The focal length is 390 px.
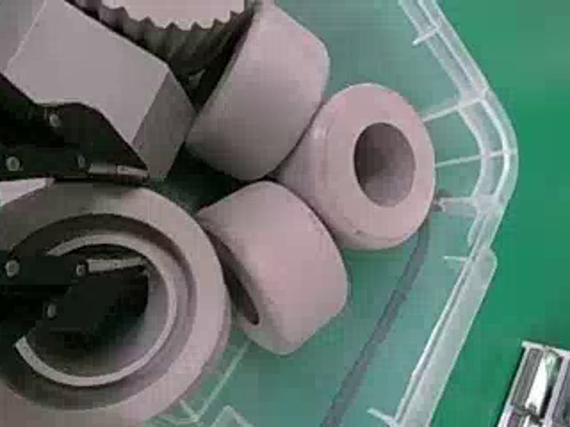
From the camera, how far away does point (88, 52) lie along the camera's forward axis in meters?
0.16

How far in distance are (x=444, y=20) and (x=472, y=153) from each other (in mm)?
83

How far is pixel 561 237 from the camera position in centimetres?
51.0

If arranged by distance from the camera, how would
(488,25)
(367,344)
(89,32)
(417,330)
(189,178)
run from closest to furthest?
(89,32)
(417,330)
(367,344)
(189,178)
(488,25)

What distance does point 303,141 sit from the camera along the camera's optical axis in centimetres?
21.0

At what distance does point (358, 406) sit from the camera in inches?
7.64

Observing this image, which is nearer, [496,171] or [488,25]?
[496,171]

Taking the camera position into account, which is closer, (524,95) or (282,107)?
(282,107)

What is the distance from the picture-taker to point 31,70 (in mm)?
151

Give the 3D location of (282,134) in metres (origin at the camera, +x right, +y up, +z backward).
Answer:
(-0.001, 0.042, -0.205)

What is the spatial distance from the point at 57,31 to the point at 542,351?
0.52 m

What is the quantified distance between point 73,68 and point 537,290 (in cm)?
54.1

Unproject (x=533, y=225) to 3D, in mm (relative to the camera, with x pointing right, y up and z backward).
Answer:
(321, -15, -480)

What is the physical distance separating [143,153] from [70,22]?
58 millimetres

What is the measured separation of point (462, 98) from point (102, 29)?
189 mm

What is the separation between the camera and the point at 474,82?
0.700 feet

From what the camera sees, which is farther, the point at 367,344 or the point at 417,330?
the point at 367,344

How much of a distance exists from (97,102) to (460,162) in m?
0.21

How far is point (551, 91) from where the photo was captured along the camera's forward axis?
0.52m

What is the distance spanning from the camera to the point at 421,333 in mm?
195

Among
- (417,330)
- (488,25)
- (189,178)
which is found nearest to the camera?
(417,330)

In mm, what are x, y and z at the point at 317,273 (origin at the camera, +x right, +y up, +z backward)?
(17, -31, -200)

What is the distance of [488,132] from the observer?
0.23m
